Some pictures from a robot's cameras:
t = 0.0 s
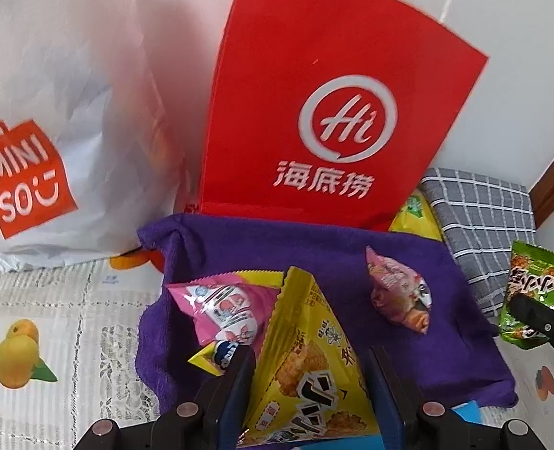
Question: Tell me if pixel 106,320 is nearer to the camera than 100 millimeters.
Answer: No

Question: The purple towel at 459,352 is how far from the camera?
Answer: 255 millimeters

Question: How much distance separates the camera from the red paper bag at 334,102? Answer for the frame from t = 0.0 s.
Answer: 220 millimeters

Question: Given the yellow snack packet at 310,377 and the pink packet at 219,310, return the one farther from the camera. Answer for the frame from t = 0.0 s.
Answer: The pink packet

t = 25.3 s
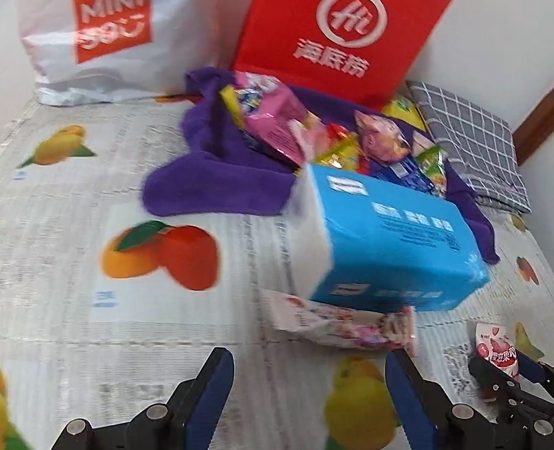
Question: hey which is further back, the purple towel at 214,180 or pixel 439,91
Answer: Pixel 439,91

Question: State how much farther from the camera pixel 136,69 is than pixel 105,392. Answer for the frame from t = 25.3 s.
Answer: 154 millimeters

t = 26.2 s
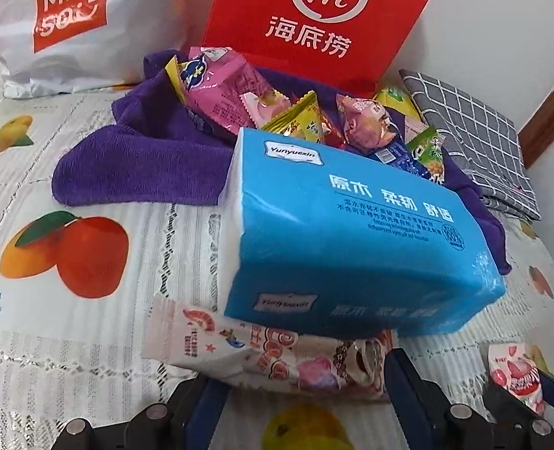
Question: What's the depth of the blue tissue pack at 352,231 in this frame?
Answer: 109 millimeters

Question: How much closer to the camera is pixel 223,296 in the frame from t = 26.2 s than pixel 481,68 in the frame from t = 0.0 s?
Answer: 86 millimeters

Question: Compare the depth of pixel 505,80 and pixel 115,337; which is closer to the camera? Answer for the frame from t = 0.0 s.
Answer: Pixel 115,337

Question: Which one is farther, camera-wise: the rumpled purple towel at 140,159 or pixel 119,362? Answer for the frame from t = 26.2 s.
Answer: The rumpled purple towel at 140,159

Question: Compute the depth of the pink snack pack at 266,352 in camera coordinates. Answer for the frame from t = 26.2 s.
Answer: 96 millimeters

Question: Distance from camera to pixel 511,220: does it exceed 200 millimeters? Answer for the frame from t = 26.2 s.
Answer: Yes

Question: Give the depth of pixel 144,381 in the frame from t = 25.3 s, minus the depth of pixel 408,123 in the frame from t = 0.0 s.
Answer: -109 millimeters

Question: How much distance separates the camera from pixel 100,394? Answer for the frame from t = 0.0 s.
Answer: 164 millimeters

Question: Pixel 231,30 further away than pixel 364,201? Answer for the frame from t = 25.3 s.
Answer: Yes

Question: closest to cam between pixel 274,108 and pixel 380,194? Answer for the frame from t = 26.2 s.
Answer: Pixel 380,194

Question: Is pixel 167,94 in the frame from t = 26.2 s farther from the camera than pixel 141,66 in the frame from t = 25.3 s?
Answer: No

